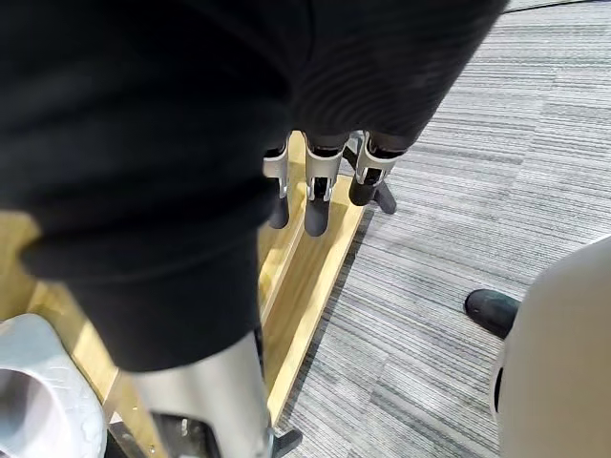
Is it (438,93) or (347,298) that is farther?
(347,298)

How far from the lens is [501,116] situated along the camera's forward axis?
1.805 ft

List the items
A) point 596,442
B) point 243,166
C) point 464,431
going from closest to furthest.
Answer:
point 243,166 → point 596,442 → point 464,431

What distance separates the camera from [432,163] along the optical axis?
59.6 centimetres

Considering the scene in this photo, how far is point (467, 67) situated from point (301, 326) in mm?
635

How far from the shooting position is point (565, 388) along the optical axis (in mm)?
150

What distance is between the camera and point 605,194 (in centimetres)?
44.8

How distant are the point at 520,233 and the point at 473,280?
111mm

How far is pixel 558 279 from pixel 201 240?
8.50 inches

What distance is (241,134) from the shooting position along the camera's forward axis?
47 millimetres

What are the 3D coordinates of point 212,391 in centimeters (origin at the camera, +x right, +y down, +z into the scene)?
(-1.8, 3.2, 6.0)

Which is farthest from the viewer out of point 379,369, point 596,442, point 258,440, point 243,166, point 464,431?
point 379,369

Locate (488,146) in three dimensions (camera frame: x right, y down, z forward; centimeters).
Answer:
(36.5, -17.7, 55.1)

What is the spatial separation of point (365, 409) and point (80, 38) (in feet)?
2.132

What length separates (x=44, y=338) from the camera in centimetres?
31.8

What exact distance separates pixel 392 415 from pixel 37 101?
63.7 centimetres

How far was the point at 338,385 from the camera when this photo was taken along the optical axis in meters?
0.592

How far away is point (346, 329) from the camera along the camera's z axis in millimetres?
611

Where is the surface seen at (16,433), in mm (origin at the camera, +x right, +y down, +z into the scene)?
(-284, 197, 281)

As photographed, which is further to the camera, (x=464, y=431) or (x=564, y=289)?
(x=464, y=431)

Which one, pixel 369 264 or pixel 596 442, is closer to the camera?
pixel 596 442

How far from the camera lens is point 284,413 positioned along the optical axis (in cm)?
63.6

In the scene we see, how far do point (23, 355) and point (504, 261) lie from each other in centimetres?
67.9
